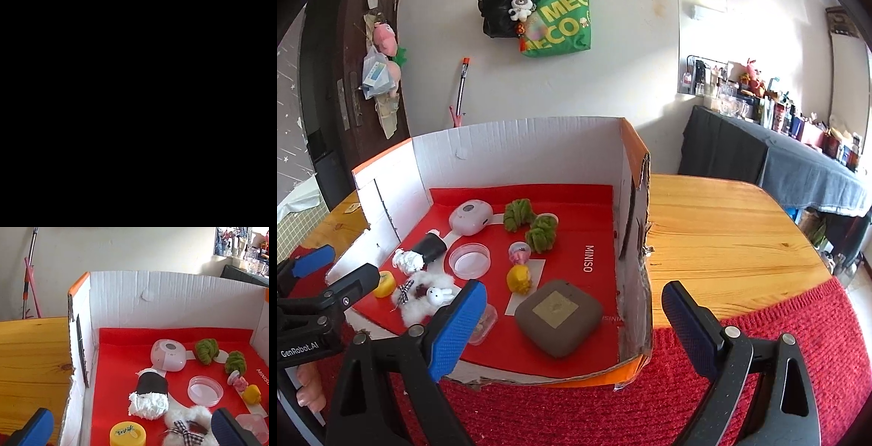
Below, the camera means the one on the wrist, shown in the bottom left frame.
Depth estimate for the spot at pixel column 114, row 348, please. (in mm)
260 mm.
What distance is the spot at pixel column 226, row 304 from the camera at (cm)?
26.9 cm.
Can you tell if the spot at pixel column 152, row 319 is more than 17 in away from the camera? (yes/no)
No.
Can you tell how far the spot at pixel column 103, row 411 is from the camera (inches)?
6.7 in.
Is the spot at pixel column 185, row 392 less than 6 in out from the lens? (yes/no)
No.
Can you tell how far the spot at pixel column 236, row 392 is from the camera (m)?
0.196 m.
